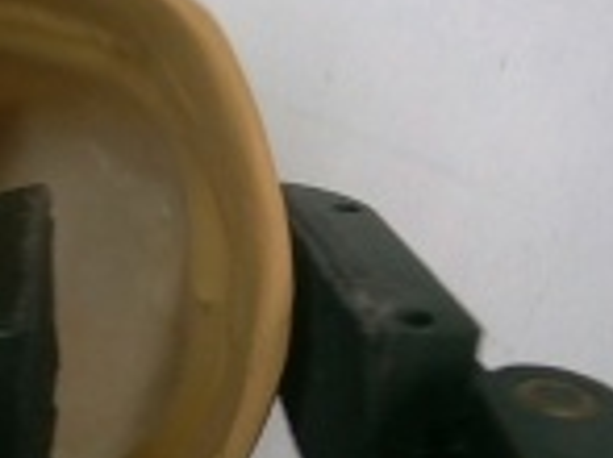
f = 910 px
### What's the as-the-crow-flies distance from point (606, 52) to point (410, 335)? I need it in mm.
108 mm.

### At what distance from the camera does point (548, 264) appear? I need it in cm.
16.5 cm.

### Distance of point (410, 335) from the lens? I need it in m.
0.081 m.

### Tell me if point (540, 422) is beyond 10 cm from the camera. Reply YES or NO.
NO.

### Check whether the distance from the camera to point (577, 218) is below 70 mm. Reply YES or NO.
NO.

